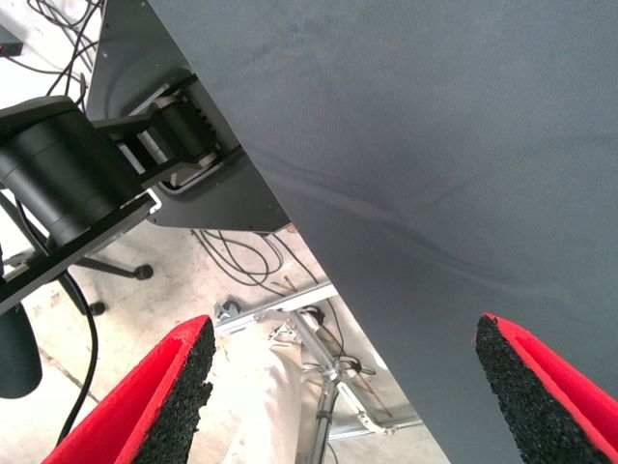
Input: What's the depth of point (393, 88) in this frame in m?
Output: 0.19
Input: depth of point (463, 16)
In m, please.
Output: 0.17
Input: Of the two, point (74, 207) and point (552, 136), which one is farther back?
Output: point (74, 207)
